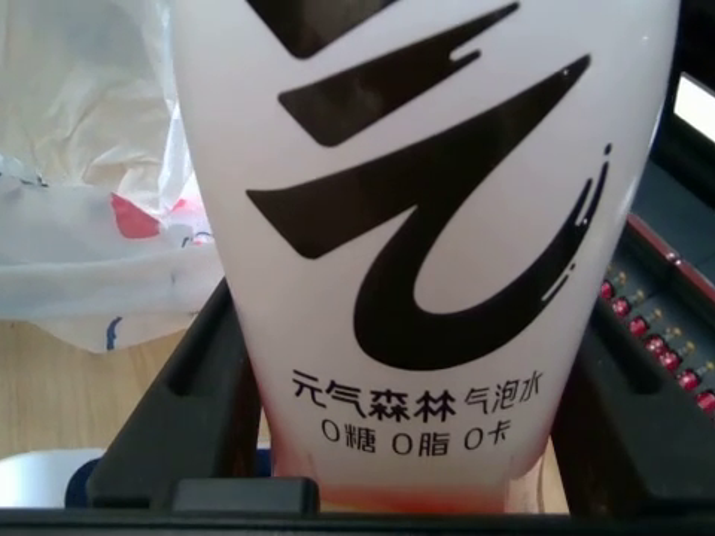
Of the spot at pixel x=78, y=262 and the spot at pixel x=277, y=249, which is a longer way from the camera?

the spot at pixel x=78, y=262

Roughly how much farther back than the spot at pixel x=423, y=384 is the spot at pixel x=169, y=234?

5.1 in

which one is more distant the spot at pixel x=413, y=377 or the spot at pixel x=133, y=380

the spot at pixel x=133, y=380

